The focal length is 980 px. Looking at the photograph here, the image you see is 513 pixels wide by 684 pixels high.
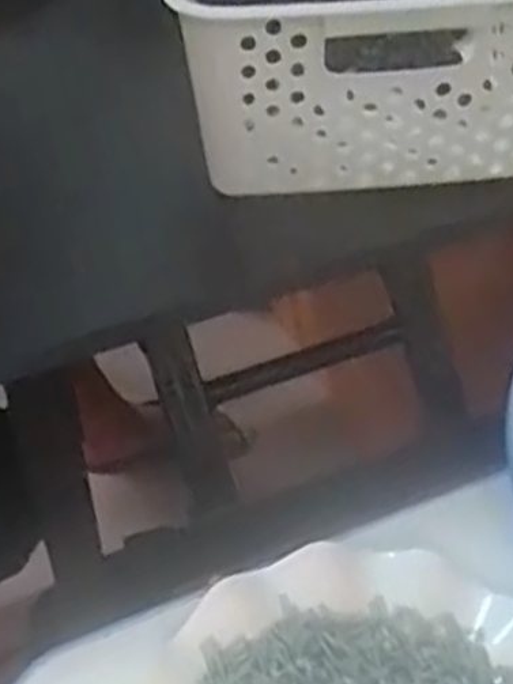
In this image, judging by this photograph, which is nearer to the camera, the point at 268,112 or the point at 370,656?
the point at 370,656

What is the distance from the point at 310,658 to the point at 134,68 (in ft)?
1.722

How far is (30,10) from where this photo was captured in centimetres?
71.9

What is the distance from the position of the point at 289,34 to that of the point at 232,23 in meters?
0.026

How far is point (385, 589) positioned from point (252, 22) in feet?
0.840

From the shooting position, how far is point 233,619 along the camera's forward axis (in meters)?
0.429

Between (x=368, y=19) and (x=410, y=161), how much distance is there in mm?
93

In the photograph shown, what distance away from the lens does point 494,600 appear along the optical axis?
434 millimetres

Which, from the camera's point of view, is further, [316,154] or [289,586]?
[316,154]

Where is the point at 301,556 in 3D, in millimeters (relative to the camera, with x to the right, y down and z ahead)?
(20, 95, 448)

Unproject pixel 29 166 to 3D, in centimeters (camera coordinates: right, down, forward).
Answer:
(-18.7, -14.4, 78.8)

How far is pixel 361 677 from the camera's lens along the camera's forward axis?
0.405 m

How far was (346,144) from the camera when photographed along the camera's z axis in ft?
1.582

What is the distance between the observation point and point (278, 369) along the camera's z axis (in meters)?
0.627

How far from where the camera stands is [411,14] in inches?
16.46

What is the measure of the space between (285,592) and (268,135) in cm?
21.3

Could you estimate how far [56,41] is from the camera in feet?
2.425

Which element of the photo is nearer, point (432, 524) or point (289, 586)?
point (289, 586)

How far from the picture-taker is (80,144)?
0.791 metres

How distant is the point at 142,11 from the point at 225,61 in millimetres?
351

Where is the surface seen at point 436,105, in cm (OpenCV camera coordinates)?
(8.5, -11.3, 46.4)
